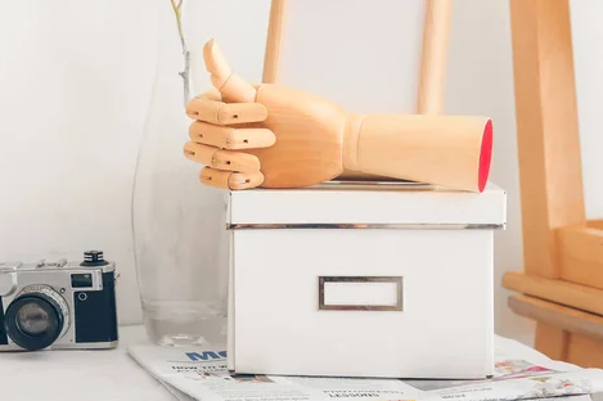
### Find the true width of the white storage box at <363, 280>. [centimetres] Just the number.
20.4

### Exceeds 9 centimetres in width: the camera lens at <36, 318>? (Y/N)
N

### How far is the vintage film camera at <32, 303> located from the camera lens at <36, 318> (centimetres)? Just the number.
1.3

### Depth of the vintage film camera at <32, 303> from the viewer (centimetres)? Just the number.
114.7

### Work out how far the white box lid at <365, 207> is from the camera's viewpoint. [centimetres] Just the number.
104.3

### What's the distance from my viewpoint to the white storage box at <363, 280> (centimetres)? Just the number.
105.0

